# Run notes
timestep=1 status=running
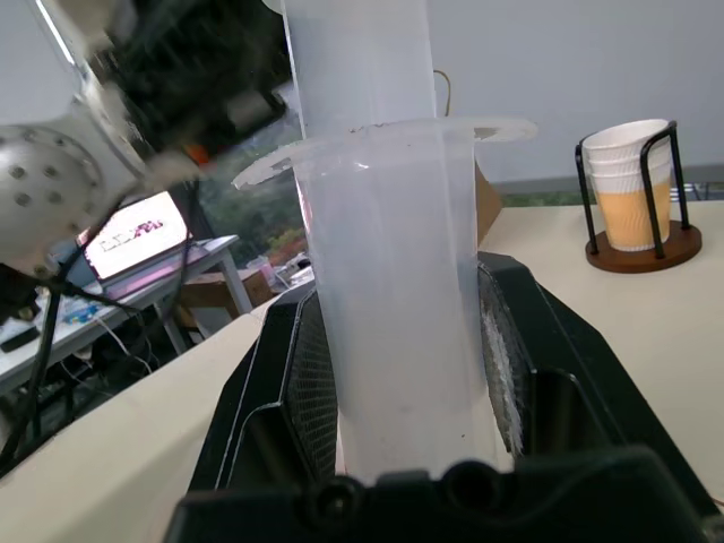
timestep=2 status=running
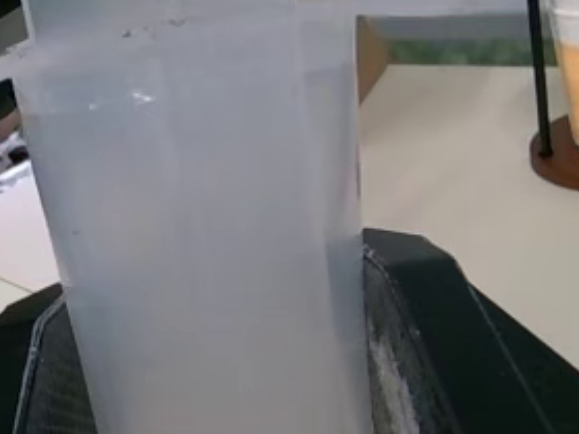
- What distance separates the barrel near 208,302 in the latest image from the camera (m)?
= 0.081
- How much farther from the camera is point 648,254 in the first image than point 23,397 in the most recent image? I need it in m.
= 0.387
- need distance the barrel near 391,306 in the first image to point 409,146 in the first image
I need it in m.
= 0.029
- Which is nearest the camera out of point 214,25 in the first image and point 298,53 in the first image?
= point 298,53 in the first image
